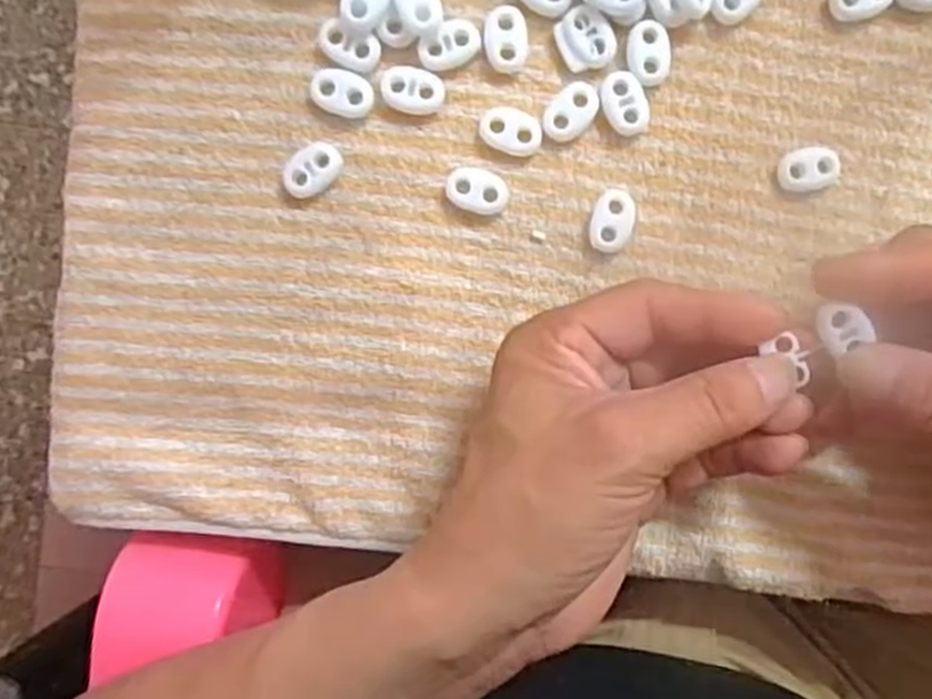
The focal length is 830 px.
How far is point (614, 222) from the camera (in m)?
0.296
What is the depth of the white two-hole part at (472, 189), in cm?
29.8
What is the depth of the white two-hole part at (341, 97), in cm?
29.4
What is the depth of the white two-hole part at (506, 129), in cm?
29.7
